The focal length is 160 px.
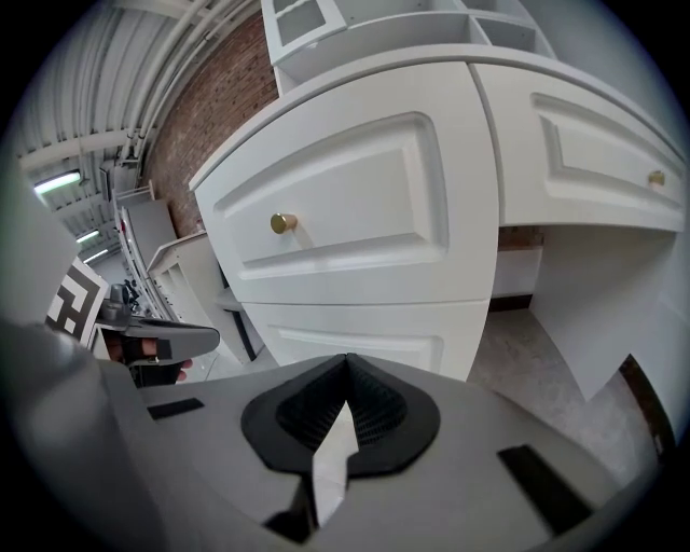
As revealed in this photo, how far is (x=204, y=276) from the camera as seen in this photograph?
631 mm

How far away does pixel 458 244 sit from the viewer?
0.399ft

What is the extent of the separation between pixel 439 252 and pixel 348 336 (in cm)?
15.8

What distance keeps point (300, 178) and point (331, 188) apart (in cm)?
3.5

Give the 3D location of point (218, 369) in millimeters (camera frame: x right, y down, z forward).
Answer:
(-799, 591, 769)

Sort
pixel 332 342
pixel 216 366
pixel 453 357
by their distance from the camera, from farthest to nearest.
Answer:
pixel 216 366 → pixel 332 342 → pixel 453 357

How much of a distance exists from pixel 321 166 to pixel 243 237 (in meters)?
0.145

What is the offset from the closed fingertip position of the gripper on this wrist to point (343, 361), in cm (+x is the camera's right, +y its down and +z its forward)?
(0.5, 0.3, -1.0)

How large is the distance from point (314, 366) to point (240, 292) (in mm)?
240

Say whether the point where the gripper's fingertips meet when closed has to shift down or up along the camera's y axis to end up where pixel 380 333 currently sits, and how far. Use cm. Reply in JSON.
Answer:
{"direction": "down", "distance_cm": 2.1}

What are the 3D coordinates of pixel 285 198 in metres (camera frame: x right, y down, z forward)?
(-0.065, -0.079, 0.155)

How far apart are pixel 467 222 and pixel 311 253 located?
154 mm

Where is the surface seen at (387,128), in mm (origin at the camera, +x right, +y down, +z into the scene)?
(32, -117, 103)

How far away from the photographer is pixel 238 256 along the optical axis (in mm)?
219

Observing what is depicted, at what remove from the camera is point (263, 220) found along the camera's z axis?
17.6cm

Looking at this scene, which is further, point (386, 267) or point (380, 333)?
point (380, 333)

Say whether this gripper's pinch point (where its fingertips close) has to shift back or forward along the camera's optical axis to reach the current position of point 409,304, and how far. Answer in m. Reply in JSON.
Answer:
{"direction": "forward", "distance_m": 0.056}

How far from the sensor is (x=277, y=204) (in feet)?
0.527

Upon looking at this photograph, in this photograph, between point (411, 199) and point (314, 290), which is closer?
point (411, 199)

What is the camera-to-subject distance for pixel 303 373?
7.7 centimetres

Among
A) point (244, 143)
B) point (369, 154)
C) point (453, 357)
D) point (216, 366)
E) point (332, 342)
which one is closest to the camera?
point (369, 154)

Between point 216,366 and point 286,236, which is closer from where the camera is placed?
point 286,236

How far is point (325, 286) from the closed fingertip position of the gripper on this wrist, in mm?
92

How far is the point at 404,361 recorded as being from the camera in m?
0.206

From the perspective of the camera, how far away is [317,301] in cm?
20.1

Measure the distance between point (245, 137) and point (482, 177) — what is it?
0.241m

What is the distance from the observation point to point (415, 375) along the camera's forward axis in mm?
71
